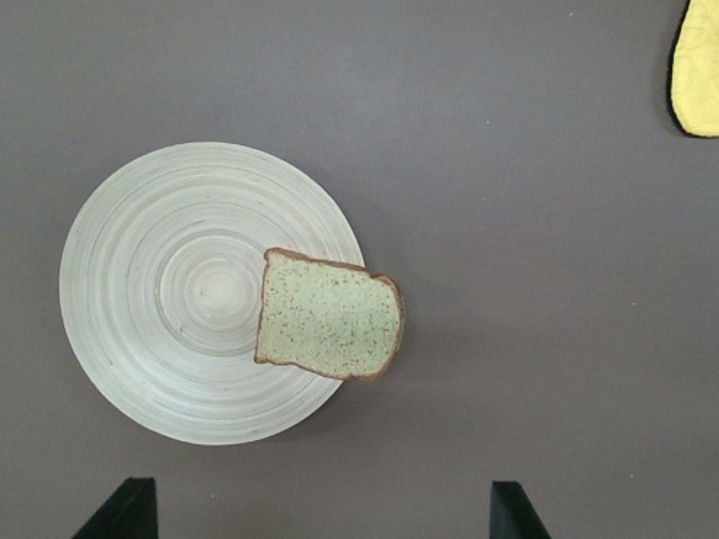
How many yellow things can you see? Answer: Just one
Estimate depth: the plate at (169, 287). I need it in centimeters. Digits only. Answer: 57.6
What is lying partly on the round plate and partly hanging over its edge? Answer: A slice of bread is lying partly on the plate and hanging over its edge.
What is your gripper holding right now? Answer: My gripper isn't holding anything; its two fingers are apart with nothing between them.
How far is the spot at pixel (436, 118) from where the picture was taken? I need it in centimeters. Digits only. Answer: 56.2
